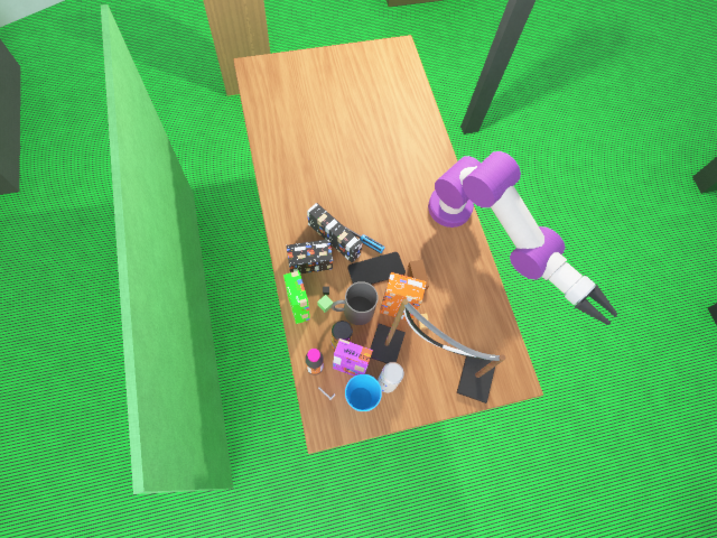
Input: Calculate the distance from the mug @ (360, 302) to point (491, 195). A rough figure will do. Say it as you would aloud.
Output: Forty-six centimetres.
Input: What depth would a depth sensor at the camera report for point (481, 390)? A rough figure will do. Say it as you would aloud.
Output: One hundred thirty-five centimetres.
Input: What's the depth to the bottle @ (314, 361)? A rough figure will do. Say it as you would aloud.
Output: One hundred twenty-four centimetres.
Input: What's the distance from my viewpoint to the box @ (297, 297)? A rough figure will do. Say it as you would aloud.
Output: One hundred twenty-seven centimetres.
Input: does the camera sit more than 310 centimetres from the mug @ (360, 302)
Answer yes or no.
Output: No.
